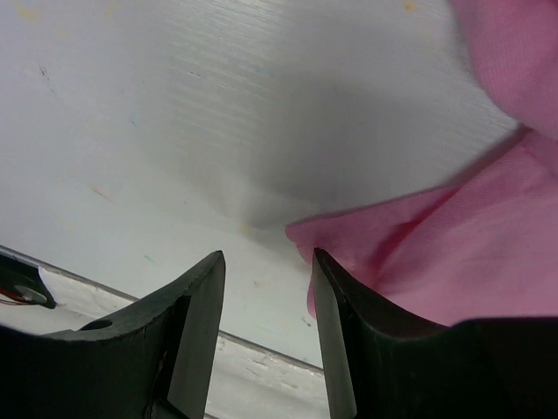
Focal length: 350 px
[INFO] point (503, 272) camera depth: 0.127 meters
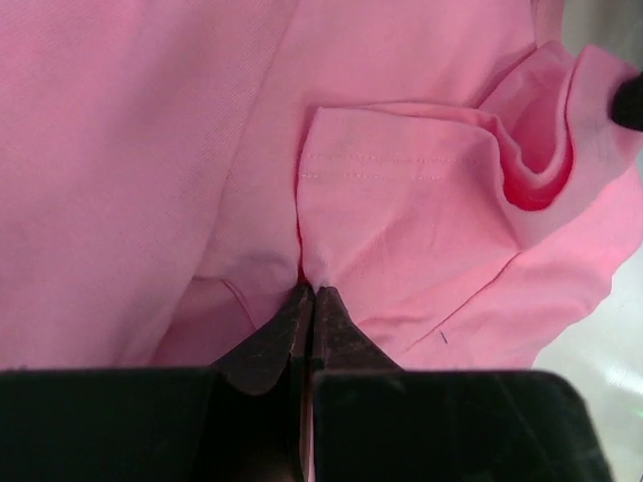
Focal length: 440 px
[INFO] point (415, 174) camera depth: 0.156 meters
